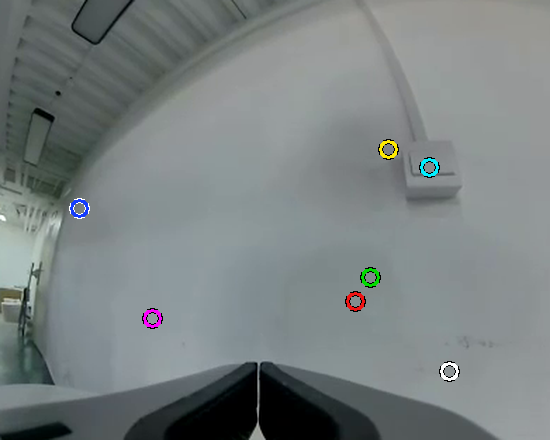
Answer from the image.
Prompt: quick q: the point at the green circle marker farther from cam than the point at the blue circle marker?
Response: no

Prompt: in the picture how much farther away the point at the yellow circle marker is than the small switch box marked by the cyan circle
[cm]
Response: approximately 8.5 centimeters

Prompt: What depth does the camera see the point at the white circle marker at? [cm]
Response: approximately 20.6 centimeters

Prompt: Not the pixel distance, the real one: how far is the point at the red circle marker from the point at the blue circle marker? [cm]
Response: approximately 209.5 centimeters

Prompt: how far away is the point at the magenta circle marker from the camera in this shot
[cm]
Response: approximately 51.0 centimeters

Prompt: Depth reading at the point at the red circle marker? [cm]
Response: approximately 30.7 centimeters

